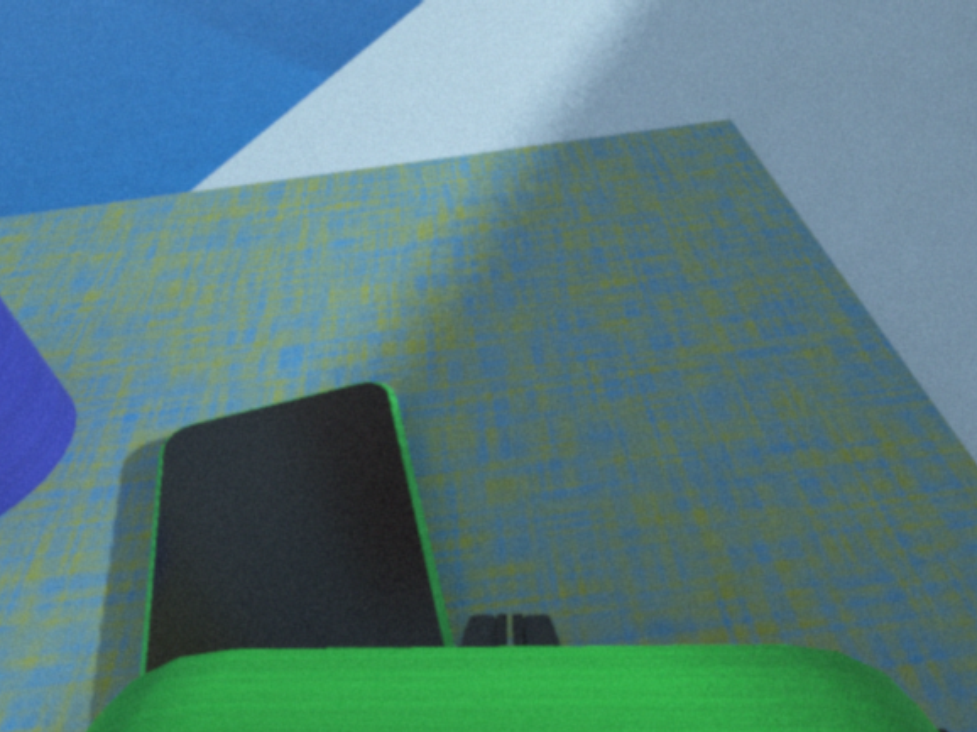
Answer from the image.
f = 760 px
[request] Sideways move to line up with the phone, please. (Unit: centimetres)
[reply] left: 5.6
[request] In the wrist camera image, what side-to-side and up-down translation aligns the tool tip with the spot at pixel <100, 695>? (Unit: centimetres)
[reply] left: 9.6, down: 2.6
[request] How far must the jaws travel forward to reach the level of the phone? (Unit: centimetres)
[reply] 3.8
